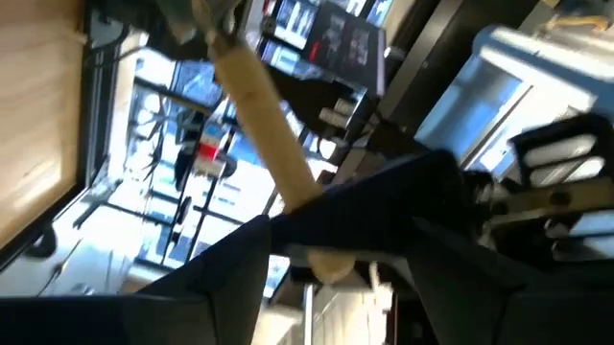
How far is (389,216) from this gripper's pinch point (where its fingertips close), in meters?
0.02

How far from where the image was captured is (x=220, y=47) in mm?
107

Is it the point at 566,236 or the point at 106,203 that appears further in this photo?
the point at 106,203

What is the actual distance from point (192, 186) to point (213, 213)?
2.02 m

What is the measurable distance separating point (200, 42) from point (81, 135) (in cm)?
30.7

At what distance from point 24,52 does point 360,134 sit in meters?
0.43

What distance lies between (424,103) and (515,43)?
1.65m

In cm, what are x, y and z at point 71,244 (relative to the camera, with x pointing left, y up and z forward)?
(215.3, -63.6, 273.8)

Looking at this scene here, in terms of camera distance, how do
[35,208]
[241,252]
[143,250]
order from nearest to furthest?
[241,252]
[35,208]
[143,250]

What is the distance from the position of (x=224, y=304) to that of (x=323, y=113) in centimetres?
38.0

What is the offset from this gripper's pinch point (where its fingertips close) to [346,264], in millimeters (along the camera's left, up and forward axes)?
(-2, -14, 4)

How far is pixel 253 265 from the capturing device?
0.274 feet

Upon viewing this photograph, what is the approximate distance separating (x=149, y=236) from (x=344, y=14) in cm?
425.2

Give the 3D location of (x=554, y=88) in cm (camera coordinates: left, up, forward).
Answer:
(-113.6, 40.0, 145.0)

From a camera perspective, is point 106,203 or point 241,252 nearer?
point 241,252

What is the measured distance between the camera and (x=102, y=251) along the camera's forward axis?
3517 mm

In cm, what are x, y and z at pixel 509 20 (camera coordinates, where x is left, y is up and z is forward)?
(-186.7, 145.5, 293.0)

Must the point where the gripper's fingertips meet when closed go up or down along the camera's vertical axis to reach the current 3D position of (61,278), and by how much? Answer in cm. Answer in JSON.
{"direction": "down", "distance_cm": 93.5}

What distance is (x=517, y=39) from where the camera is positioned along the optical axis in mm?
1862

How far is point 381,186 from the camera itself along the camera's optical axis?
115 millimetres

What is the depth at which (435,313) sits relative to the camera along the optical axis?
8.5cm

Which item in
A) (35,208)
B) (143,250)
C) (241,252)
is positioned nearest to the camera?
(241,252)

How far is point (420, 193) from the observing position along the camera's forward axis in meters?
0.12

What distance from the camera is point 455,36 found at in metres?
3.04

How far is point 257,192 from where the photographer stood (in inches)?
171.49

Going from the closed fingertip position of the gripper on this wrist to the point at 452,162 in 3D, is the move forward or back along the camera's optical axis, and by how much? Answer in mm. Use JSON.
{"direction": "forward", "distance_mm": 21}

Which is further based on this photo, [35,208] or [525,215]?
[35,208]
